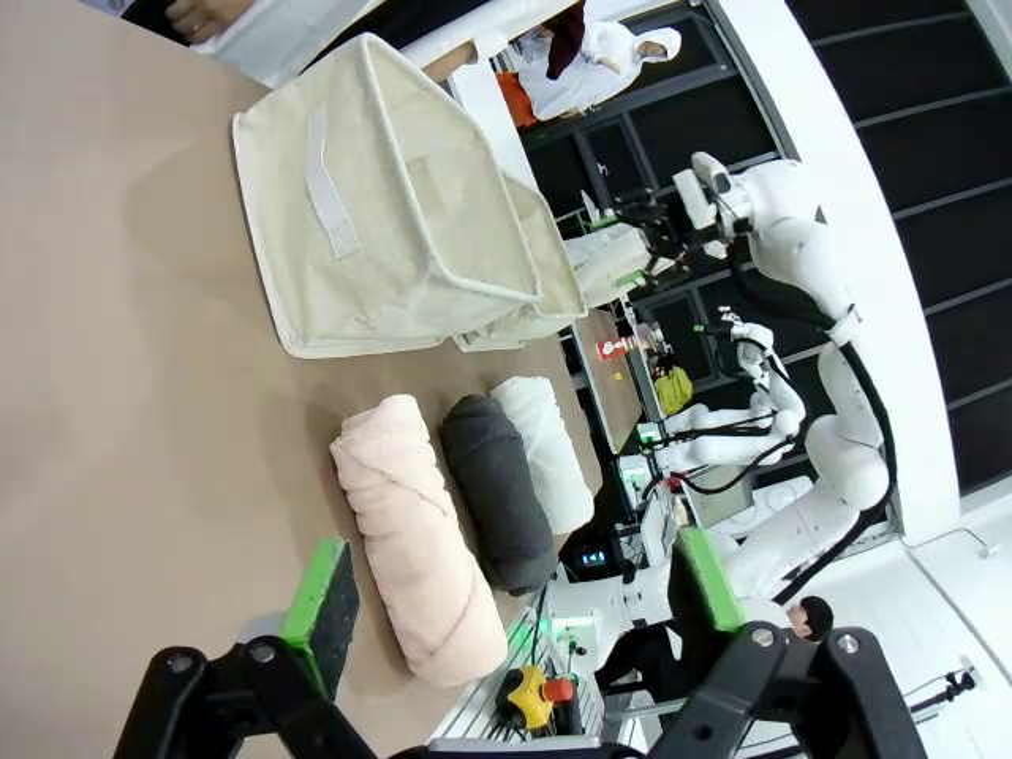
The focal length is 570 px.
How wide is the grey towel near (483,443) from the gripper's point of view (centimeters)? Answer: 6.7cm.
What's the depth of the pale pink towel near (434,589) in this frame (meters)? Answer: 0.379m.
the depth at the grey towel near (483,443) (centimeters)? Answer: 55.2cm.
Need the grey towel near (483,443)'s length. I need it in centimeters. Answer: 20.7cm.
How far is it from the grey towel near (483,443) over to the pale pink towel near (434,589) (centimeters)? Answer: 19.5cm.
